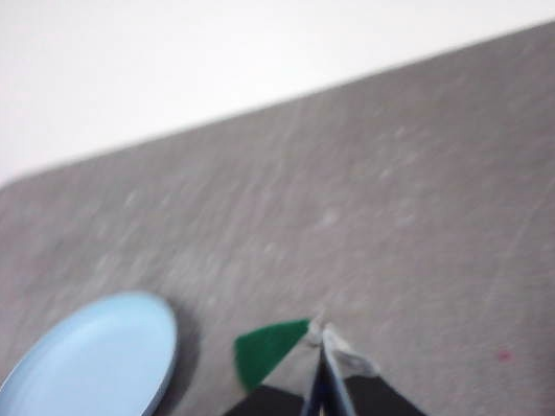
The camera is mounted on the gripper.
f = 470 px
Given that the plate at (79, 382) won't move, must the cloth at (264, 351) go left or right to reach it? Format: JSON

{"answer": "left"}

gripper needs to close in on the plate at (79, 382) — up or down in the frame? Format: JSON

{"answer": "down"}

